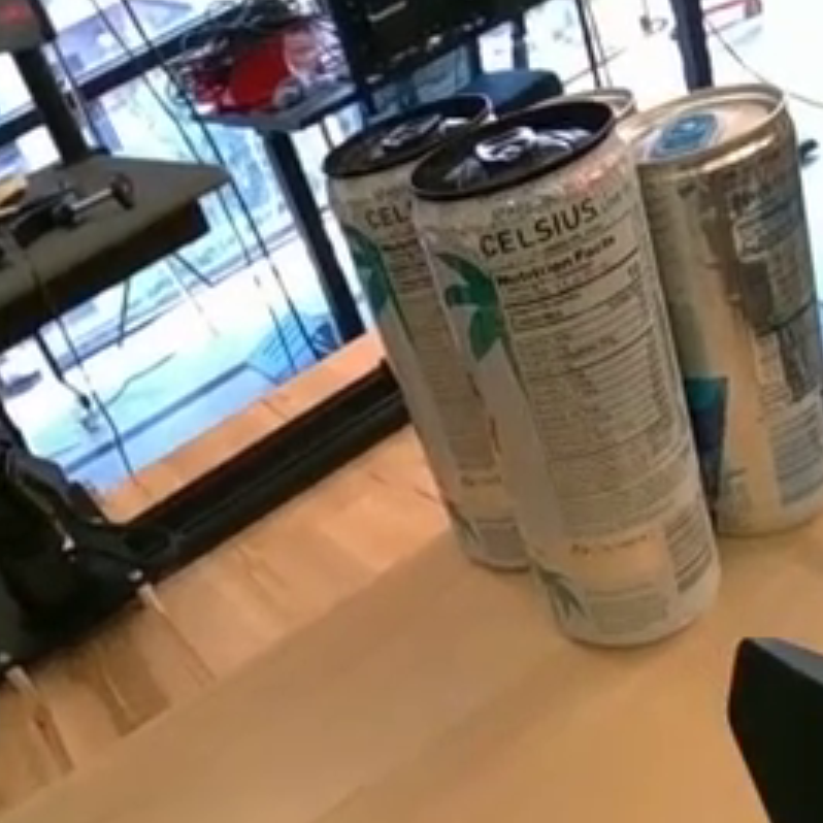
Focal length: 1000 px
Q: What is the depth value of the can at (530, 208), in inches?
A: 9.3 inches
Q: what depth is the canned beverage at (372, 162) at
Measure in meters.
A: 0.295 meters
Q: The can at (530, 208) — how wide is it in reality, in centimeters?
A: 5.1 centimeters
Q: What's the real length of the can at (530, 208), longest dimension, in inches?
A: 6.3 inches
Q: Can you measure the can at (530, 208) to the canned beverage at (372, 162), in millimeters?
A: 74 millimeters
